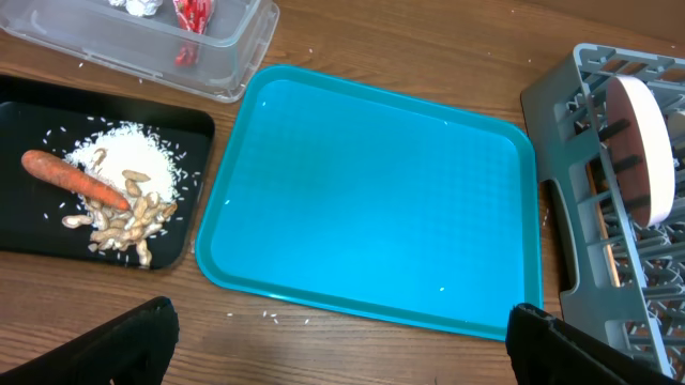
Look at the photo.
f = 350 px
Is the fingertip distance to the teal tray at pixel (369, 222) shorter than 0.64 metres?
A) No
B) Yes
B
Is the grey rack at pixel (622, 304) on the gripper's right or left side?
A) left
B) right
B
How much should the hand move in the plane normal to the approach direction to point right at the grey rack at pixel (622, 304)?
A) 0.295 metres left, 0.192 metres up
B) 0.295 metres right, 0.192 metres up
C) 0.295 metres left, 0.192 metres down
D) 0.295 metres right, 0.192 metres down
D
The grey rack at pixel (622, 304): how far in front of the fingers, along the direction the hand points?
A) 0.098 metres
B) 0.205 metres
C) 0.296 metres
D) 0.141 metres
B
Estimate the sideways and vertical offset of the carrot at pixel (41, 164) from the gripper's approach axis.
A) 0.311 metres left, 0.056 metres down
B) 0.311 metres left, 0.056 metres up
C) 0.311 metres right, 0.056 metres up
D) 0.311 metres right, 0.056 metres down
A
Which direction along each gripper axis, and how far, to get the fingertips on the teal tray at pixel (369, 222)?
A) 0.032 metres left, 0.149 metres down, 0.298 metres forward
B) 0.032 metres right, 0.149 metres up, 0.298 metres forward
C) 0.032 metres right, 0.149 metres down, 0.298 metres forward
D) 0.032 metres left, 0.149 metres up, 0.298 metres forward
C
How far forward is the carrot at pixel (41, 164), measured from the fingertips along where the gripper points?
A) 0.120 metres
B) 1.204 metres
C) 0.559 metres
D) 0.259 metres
D
